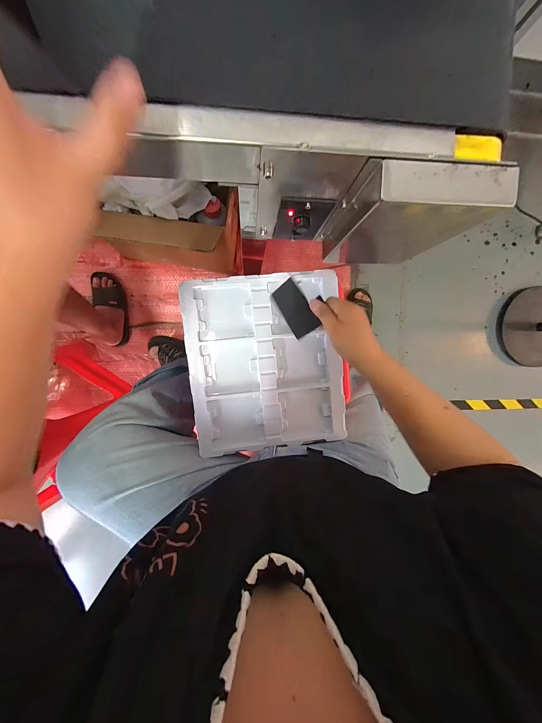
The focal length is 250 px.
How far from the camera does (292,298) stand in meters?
0.390

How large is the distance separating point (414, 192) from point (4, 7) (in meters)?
0.262

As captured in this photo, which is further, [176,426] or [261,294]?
[176,426]

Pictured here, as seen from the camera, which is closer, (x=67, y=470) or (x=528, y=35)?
(x=67, y=470)

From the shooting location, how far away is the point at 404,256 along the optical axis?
975 mm

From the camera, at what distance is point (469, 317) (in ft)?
3.490

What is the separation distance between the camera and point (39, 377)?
0.194 m

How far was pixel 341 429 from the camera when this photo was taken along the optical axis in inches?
18.57

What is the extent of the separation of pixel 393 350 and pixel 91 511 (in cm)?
105.1

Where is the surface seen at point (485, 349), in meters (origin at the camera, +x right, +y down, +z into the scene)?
(0.938, -0.052, 1.071)

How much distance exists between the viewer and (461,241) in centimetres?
101.4

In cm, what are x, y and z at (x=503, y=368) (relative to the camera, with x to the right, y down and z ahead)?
(100.5, 3.0, 106.2)

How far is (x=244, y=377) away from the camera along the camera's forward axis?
0.458 metres

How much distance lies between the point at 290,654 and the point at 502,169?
397 mm

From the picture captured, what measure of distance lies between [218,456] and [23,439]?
30.3 centimetres

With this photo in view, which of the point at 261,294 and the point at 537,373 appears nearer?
the point at 261,294

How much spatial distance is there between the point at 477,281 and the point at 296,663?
1.350 m

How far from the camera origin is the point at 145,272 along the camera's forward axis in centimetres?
85.6

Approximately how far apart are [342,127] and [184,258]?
0.766 m

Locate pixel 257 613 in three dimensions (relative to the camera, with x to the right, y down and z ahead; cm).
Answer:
(-0.9, 17.5, 17.1)

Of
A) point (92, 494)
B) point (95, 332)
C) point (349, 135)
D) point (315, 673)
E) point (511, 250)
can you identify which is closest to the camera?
point (315, 673)

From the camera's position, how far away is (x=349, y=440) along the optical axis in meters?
0.484

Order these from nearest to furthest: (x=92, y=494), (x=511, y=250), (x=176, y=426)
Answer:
(x=92, y=494) → (x=176, y=426) → (x=511, y=250)
